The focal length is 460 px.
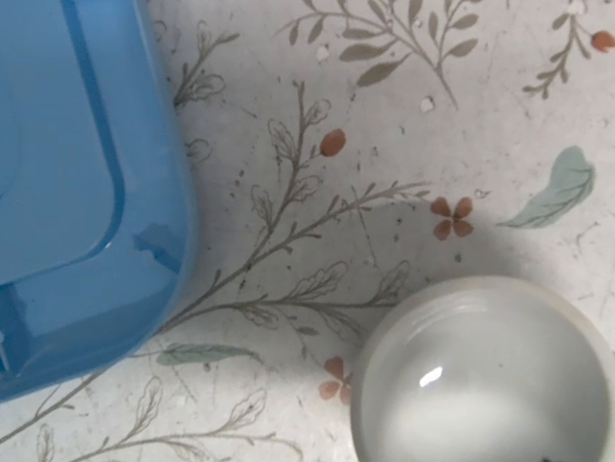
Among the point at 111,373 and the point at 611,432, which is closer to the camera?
the point at 611,432

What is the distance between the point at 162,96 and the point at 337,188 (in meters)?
0.050

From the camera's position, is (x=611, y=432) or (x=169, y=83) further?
(x=169, y=83)

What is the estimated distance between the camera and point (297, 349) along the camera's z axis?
13.7 centimetres

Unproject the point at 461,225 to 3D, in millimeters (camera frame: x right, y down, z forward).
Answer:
(43, -1, 128)

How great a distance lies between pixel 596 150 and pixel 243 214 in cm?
9.8

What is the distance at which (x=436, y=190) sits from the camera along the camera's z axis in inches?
5.03

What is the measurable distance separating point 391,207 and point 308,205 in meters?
0.023

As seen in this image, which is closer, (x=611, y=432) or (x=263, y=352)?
(x=611, y=432)

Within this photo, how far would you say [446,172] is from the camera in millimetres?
127

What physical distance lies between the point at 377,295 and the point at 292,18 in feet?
0.248

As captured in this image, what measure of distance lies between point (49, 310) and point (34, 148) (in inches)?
1.72

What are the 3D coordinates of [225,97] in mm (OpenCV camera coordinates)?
(-23, -35, 130)

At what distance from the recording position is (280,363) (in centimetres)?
13.8

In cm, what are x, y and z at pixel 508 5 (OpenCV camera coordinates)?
(5.3, -5.6, 12.0)

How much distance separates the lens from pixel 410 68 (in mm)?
125

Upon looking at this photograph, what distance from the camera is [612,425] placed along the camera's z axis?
4.35 inches

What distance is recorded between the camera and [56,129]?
0.426 ft

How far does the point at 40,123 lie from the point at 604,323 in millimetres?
165

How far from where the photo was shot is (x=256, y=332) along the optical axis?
0.137m

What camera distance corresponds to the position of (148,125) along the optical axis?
5.12 inches
